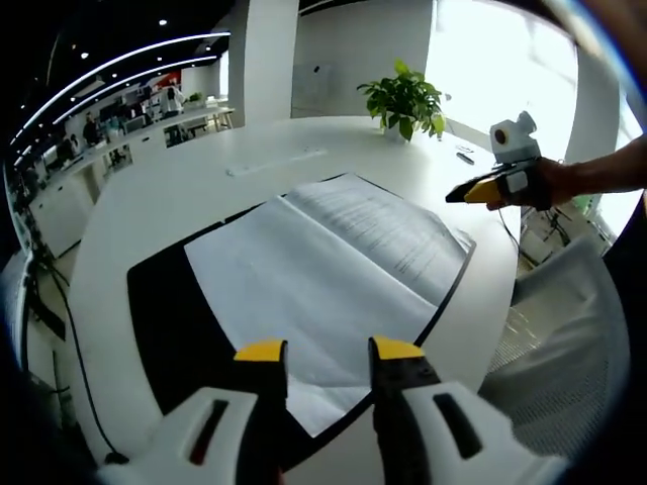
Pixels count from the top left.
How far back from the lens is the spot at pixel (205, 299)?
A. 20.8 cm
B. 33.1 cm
A
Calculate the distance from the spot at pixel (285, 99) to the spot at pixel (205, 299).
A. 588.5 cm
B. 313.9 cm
B
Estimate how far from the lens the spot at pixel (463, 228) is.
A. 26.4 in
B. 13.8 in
B
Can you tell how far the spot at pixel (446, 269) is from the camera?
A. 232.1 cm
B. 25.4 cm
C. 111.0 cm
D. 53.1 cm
B
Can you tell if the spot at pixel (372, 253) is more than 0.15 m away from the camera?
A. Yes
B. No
A
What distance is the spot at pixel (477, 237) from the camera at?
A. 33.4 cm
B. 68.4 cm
A
